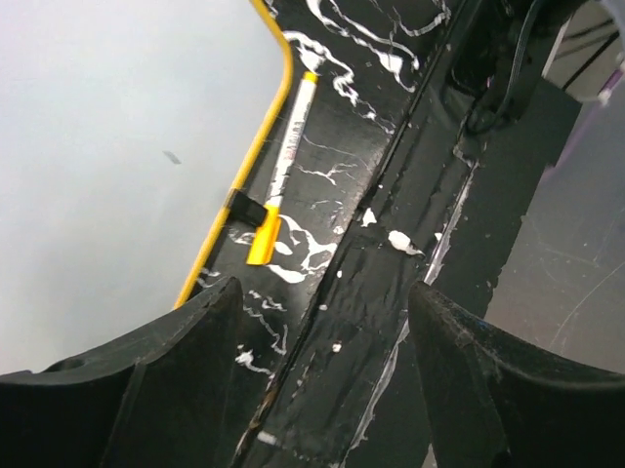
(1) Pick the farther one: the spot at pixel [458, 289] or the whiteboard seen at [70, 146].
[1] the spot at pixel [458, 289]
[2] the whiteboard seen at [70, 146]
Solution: 1
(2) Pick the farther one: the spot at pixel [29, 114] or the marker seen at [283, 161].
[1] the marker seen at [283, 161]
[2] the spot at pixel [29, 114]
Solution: 1
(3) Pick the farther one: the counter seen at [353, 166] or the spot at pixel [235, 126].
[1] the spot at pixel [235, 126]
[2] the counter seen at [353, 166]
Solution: 2
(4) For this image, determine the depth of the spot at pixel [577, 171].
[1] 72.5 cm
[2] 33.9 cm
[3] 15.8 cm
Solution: 2
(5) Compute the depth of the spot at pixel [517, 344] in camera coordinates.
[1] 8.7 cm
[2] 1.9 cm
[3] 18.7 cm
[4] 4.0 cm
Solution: 1
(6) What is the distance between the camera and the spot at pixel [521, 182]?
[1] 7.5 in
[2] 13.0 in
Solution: 2
